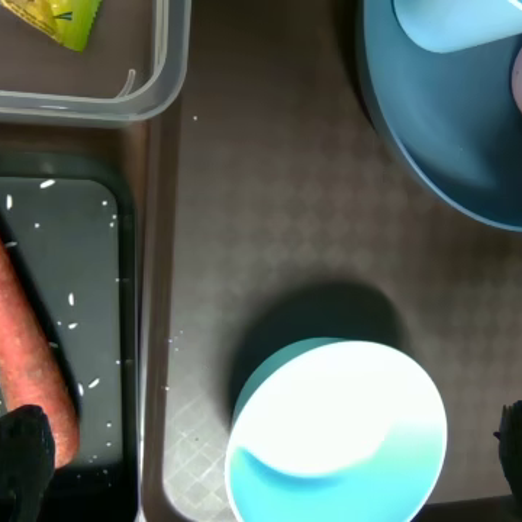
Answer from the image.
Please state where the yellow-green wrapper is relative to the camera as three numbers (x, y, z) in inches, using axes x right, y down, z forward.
(-3.7, -4.2, 8.4)
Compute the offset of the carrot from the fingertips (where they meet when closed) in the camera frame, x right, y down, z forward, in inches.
(-4.4, 0.7, 4.8)
